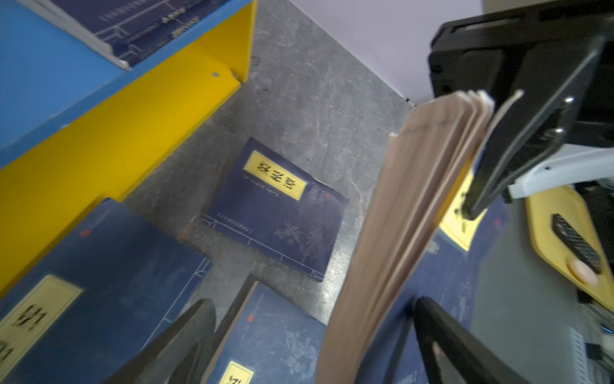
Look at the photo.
Input: Would the hand remain short of the top navy book @ (x=273, y=208) following a 30 centimeters forward move along its axis? Answer yes or no.
Output: no
Input: For the pale-yellow label @ (x=261, y=167), what's the left/right correction for the gripper in cm?
Output: left 7.3 centimeters
Input: Would a 10 centimeters advance of the TCP along its approach vector fall short of the pale-yellow label @ (x=261, y=167)? Answer yes or no.
Output: yes
Input: Which way to the top navy book @ (x=273, y=208) from the tool tip, left or right?
Output: left
